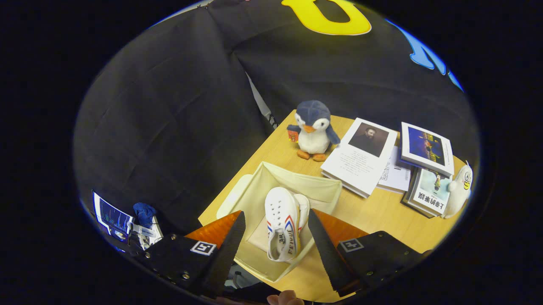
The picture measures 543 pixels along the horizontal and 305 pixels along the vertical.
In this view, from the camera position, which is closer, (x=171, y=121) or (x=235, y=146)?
(x=171, y=121)

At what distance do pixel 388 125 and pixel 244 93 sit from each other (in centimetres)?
90.4

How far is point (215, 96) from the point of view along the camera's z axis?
730 millimetres

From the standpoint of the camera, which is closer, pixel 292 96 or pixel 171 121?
pixel 171 121

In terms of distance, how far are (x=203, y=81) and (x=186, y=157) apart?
1.794 ft

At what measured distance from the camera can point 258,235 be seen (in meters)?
0.361

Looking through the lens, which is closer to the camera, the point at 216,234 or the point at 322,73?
the point at 216,234

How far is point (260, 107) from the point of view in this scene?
105.0 cm

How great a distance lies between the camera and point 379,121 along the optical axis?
0.503 metres

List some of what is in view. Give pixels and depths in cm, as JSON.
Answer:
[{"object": "box", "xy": [297, 186], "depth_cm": 33.6}]

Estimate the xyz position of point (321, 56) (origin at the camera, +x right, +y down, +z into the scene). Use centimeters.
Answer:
(19.3, -49.4, 41.5)

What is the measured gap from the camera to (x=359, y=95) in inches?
18.65

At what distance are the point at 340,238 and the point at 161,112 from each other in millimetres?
877

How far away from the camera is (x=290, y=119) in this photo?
708 millimetres

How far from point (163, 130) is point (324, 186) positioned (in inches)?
32.48

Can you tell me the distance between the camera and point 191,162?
2.570 feet

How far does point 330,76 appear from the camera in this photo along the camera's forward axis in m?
0.489

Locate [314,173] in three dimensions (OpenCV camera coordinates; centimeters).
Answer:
(12.9, 6.1, 45.1)
